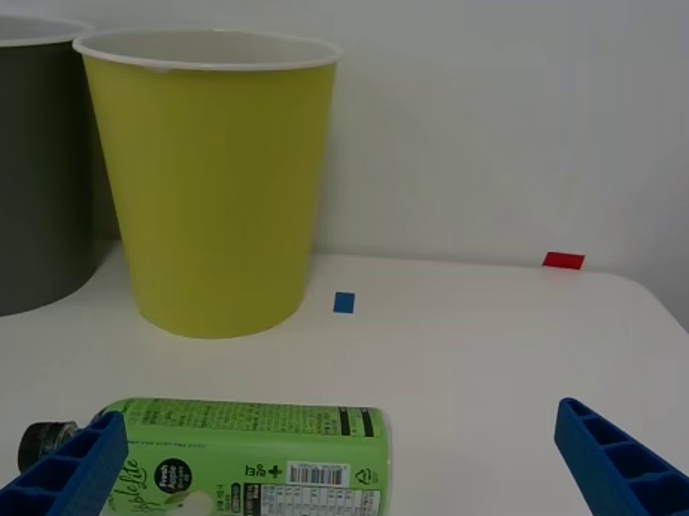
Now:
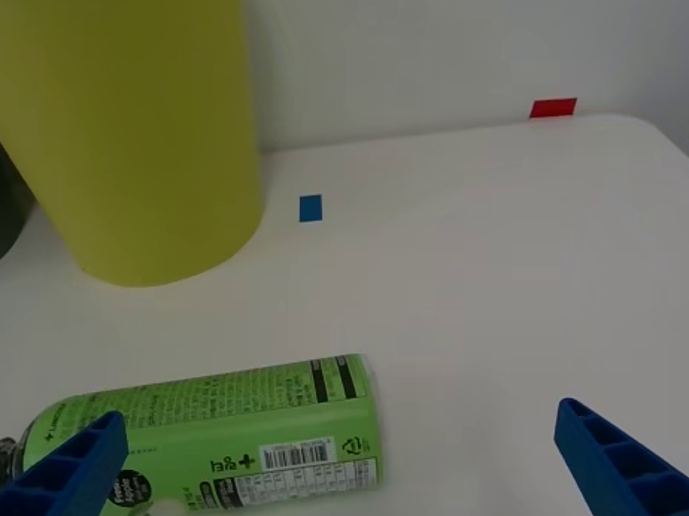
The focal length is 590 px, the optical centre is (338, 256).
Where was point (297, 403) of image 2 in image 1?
[324, 432]
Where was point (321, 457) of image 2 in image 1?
[336, 480]
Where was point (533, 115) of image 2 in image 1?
[546, 263]
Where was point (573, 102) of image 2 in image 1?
[581, 259]
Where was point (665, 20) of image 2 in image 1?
[665, 204]
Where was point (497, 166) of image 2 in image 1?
[509, 298]
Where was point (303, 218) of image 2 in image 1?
[336, 309]
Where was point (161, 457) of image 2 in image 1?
[206, 453]
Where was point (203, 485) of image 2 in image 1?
[234, 486]
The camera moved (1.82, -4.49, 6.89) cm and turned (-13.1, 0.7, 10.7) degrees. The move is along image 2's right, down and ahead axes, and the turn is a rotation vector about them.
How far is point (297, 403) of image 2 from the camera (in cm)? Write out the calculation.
In image 1: (324, 432)
Lens distortion: small
With the camera's turn undone = (324, 432) rotated by (13.1, -0.7, -10.7) degrees = (337, 293)
Shift in y = 293 - 403 = -110 px
Pixels from centre = 293 - 256 = 37 px
Depth = (focal length · move down - pixels from centre · move ahead) / shift = (590 · (-4.49) - 37 · 6.89) / (-110) = (-2649.1 - 254.93) / (-110) = -2904.03 / (-110) = 26.4 cm
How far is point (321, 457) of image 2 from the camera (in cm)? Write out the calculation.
In image 1: (336, 480)
Lens distortion: small
With the camera's turn undone = (336, 480) rotated by (13.1, -0.7, -10.7) degrees = (356, 334)
Shift in y = 334 - 457 = -123 px
Pixels from centre = 334 - 256 = 78 px
Depth = (focal length · move down - pixels from centre · move ahead) / shift = (590 · (-4.49) - 78 · 6.89) / (-123) = (-2649.1 - 537.42) / (-123) = -3186.52 / (-123) = 25.9 cm
